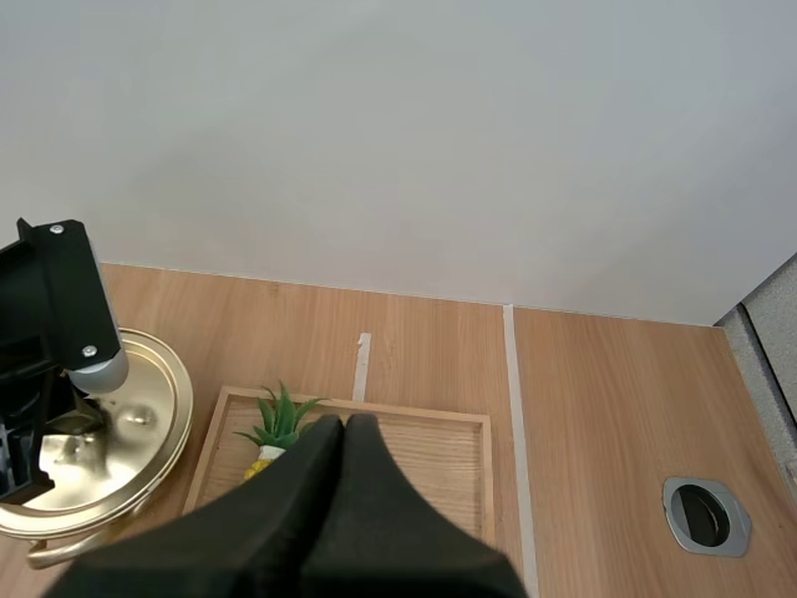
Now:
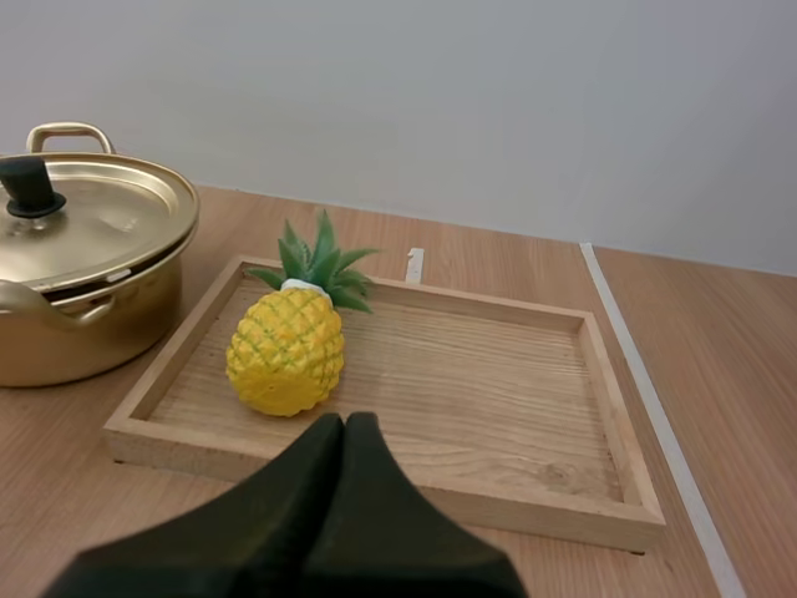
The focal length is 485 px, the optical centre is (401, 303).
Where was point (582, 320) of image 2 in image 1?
[481, 424]
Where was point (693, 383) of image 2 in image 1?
[557, 461]
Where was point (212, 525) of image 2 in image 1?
on the gripper
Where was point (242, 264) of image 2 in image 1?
[228, 397]
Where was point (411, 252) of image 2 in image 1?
[360, 339]
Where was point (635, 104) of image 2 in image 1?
[542, 223]
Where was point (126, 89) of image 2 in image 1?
[100, 213]
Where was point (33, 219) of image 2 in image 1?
[84, 434]
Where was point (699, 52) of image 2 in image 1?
[592, 193]
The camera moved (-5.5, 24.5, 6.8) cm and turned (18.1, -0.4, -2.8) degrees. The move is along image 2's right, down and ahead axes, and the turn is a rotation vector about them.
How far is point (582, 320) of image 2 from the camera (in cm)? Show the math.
Same point in image 1: (481, 424)
Lens distortion: small
With the camera's turn undone = (481, 424) rotated by (-18.1, 0.4, 2.8) degrees = (486, 612)
Parallax in y = 612 - 320 = 292 px
Pixels from centre = 612 - 303 = 309 px
Depth = (focal length · move down - pixels from centre · move ahead) / parallax = (485 · 24.5 - 309 · 6.8) / 292 = (11882.5 - 2101.2) / 292 = 9781.3 / 292 = 33.5 cm
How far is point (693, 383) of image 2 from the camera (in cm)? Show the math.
Same point in image 1: (557, 461)
Lens distortion: small
With the camera's turn undone = (557, 461) rotated by (-18.1, 0.4, 2.8) degrees = (576, 668)
Parallax in y = 668 - 383 = 285 px
Pixels from centre = 668 - 303 = 365 px
Depth = (focal length · move down - pixels from centre · move ahead) / parallax = (485 · 24.5 - 365 · 6.8) / 285 = (11882.5 - 2482) / 285 = 9400.5 / 285 = 33.0 cm
